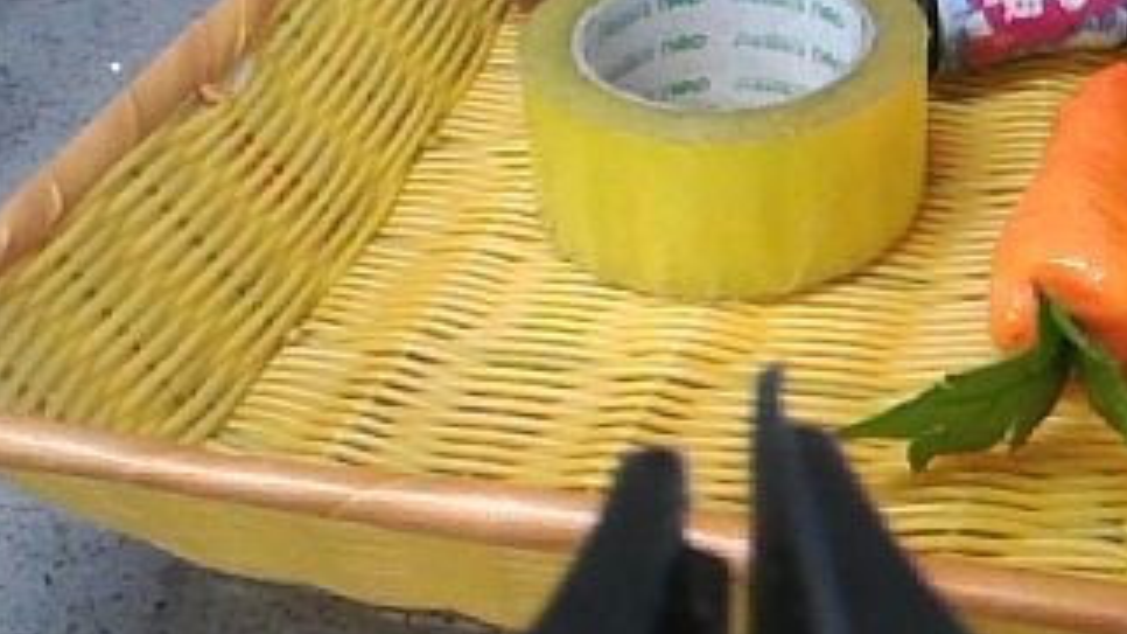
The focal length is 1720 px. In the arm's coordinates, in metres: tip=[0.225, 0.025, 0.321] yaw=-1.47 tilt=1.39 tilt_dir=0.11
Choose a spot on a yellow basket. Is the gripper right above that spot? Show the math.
Yellow basket: at (295, 208)
Going straight down, the gripper lands at: (743, 569)
Offset right in the image ≈ -0.125 m
Offset up in the image ≈ 0.296 m
Image right, in the arm's axes = (cos(yaw), sin(yaw)) = (cos(-1.47), sin(-1.47)) = (0.101, -0.995)
Image up, in the arm's axes = (-sin(yaw), cos(yaw)) = (0.995, 0.101)
Move = offset right × image right + offset up × image up = -0.125 × (0.101, -0.995) + 0.296 × (0.995, 0.101) = (0.282, 0.154) m
New position = tip + move = (0.225, 0.025) + (0.282, 0.154) = (0.507, 0.179) m
Length of the move = √(0.282² + 0.154²) = 0.321 m
Lined up (within 0.02 m)? 0.321 ≥ 0.02, so no
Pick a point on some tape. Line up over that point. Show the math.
Tape: at (719, 120)
Going straight down, the gripper lands at: (743, 569)
Offset right in the image ≈ -0.009 m
Offset up in the image ≈ 0.280 m
Image right, in the arm's axes = (cos(yaw), sin(yaw)) = (cos(-1.47), sin(-1.47)) = (0.101, -0.995)
Image up, in the arm's axes = (-sin(yaw), cos(yaw)) = (0.995, 0.101)
Move = offset right × image right + offset up × image up = -0.009 × (0.101, -0.995) + 0.280 × (0.995, 0.101) = (0.278, 0.037) m
New position = tip + move = (0.225, 0.025) + (0.278, 0.037) = (0.503, 0.062) m
Length of the move = √(0.278² + 0.037²) = 0.280 m
Lined up before the move (within 0.02 m)? 0.280 ≥ 0.02, so no
